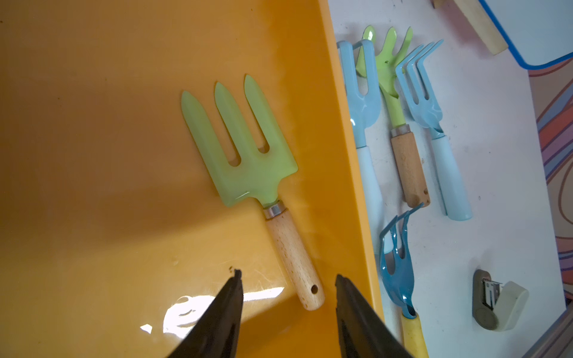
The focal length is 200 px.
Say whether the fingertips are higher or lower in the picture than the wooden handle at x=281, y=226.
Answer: Lower
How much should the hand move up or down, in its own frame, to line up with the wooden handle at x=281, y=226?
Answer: Down 2.0 centimeters
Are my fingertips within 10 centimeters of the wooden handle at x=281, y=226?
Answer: Yes
